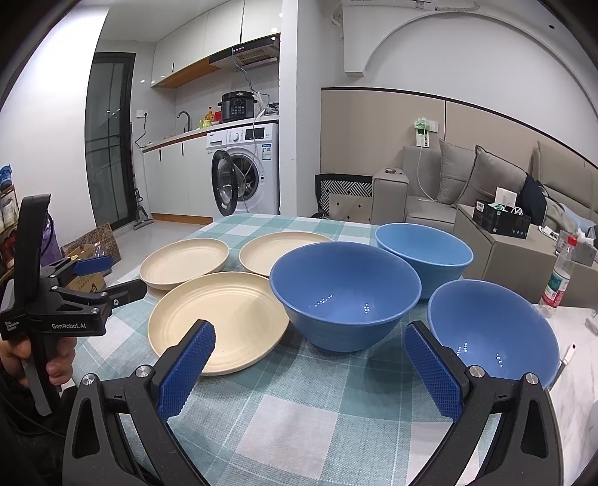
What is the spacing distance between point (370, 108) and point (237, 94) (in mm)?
1060

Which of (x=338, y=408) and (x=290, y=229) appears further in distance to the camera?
(x=290, y=229)

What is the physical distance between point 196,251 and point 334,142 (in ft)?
5.503

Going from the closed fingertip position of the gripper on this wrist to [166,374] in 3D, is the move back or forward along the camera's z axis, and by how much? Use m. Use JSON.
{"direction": "back", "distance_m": 0.066}

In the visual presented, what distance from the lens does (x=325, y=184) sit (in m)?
1.915

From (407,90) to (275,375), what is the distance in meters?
2.024

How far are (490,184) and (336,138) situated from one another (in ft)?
4.168

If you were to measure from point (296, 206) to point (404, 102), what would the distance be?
1.231m

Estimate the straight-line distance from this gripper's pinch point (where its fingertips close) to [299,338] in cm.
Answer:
15.9

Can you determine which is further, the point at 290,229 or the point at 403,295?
the point at 290,229

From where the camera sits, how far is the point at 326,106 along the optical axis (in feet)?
5.367

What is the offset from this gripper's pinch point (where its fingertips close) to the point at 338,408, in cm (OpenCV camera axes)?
(2.7, 11.0, 5.8)

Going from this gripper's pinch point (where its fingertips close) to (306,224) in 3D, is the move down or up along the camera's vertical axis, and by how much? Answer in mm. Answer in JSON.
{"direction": "up", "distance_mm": 132}

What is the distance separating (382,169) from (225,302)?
128.4 centimetres

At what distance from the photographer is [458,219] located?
0.797 metres

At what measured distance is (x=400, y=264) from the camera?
0.915 feet

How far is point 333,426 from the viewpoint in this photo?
17.0 cm

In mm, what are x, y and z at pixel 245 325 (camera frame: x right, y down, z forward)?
(-85, 89, 288)

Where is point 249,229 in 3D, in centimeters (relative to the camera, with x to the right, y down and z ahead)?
(-16.8, -8.1, 62.2)

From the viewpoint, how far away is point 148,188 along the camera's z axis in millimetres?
2107

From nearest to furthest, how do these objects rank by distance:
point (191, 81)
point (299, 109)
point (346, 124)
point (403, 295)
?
1. point (403, 295)
2. point (299, 109)
3. point (346, 124)
4. point (191, 81)

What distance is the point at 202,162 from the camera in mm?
1702

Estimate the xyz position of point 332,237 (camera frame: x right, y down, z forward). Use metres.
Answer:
(0.056, -0.052, 0.569)

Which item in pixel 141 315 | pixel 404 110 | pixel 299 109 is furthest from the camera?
pixel 404 110

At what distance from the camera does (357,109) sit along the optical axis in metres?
1.566

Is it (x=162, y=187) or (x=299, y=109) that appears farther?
(x=162, y=187)

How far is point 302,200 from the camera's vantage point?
1.654 meters
